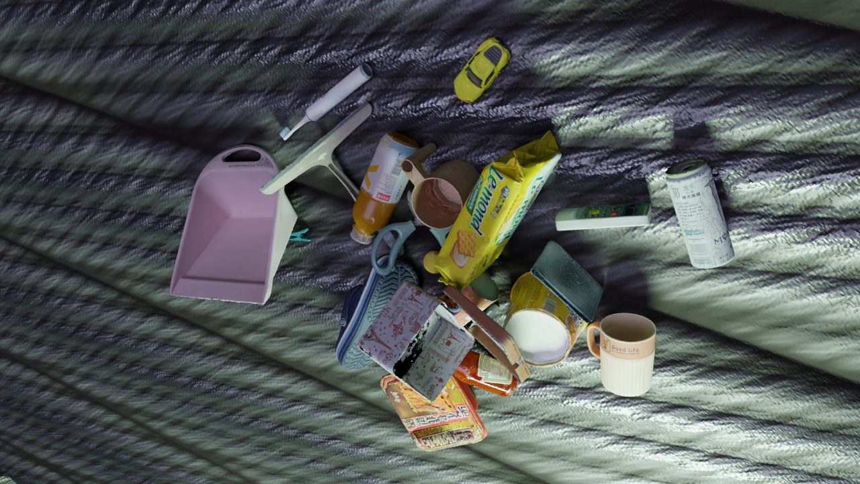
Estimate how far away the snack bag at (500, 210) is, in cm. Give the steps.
Opposite edges: (549, 130), (446, 284)
Physical span ≈ 27.5 cm
Span in pixels = √((549 - 446)² + (284 - 130)²) = 185 px
Focal length ≈ 620 px
Depth = focal length · physical span / span in pixels = 620 · 27.5 / 185 = 92.2 cm
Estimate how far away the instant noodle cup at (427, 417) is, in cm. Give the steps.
Opposite edges: (381, 379), (485, 436)
Physical span ≈ 22.8 cm
Span in pixels = √((485 - 381)² + (436 - 379)²) = 119 px
Depth = focal length · physical span / span in pixels = 620 · 22.8 / 119 = 118.8 cm
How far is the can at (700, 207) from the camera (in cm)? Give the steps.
Opposite edges: (684, 160), (714, 268)
Physical span ≈ 15.4 cm
Span in pixels = √((714 - 684)² + (268 - 160)²) = 112 px
Depth = focal length · physical span / span in pixels = 620 · 15.4 / 112 = 85.2 cm
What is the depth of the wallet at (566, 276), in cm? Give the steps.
Opposite edges: (540, 254), (597, 307)
Physical span ≈ 12.1 cm
Span in pixels = √((597 - 540)² + (307 - 254)²) = 78 px
Depth = focal length · physical span / span in pixels = 620 · 12.1 / 78 = 96.2 cm
